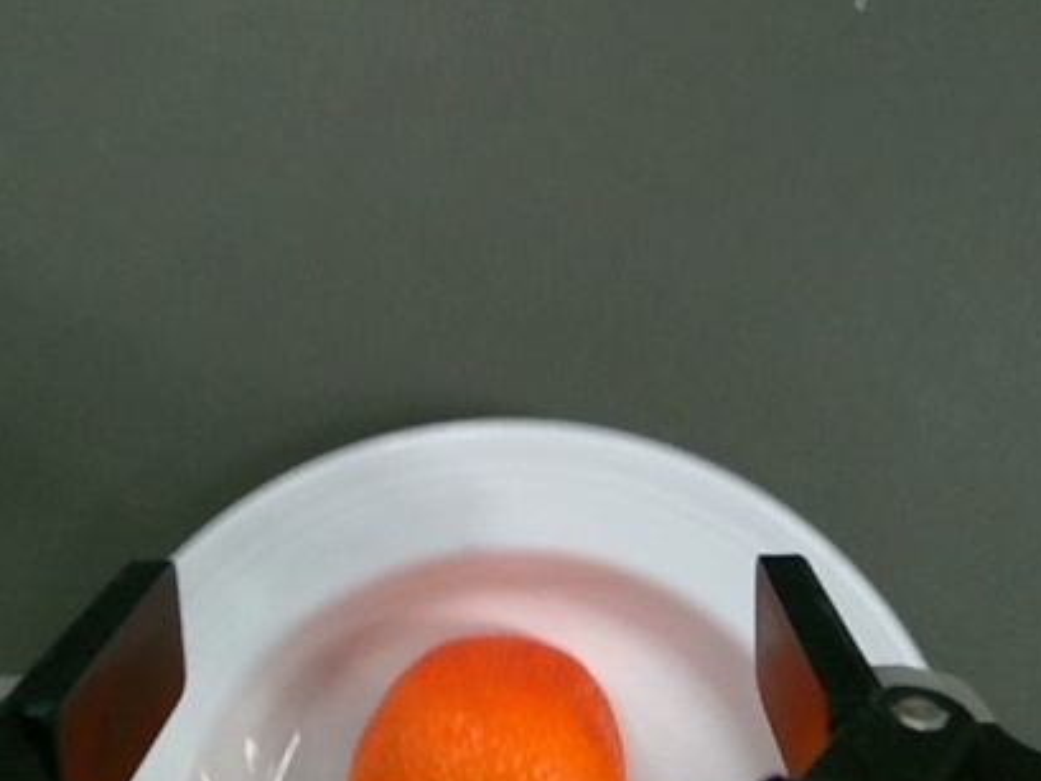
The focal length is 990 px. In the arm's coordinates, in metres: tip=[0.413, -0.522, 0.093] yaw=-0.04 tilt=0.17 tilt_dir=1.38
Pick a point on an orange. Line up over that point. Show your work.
Orange: pixel (489, 749)
Where the gripper would land: (485, 532)
Offset right in the image ≈ 0.002 m
Offset up in the image ≈ -0.035 m
Image right, in the arm's axes = (cos(yaw), sin(yaw)) = (cos(-0.04), sin(-0.04)) = (0.999, -0.040)
Image up, in the arm's axes = (-sin(yaw), cos(yaw)) = (0.040, 0.999)
Move = offset right × image right + offset up × image up = 0.002 × (0.999, -0.040) + (-0.035) × (0.040, 0.999) = (0.001, -0.035) m
Goal = tip + move = (0.413, -0.522) + (0.001, -0.035) = (0.414, -0.557) m
Length of the move = √(0.001² + (-0.035)²) = 0.035 m
Lined up before moving (within 0.02 m)? 0.035 ≥ 0.02, so no
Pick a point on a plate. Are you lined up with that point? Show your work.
Plate: pixel (596, 543)
Where the gripper would land: (485, 532)
Offset right in the image ≈ 0.027 m
Offset up in the image ≈ -0.004 m
Image right, in the arm's axes = (cos(yaw), sin(yaw)) = (cos(-0.04), sin(-0.04)) = (0.999, -0.040)
Image up, in the arm's axes = (-sin(yaw), cos(yaw)) = (0.040, 0.999)
Move = offset right × image right + offset up × image up = 0.027 × (0.999, -0.040) + (-0.004) × (0.040, 0.999) = (0.027, -0.005) m
Goal = tip + move = (0.413, -0.522) + (0.027, -0.005) = (0.440, -0.527) m
Length of the move = √(0.027² + (-0.005)²) = 0.027 m
Lined up (within 0.02 m)? 0.027 ≥ 0.02, so no
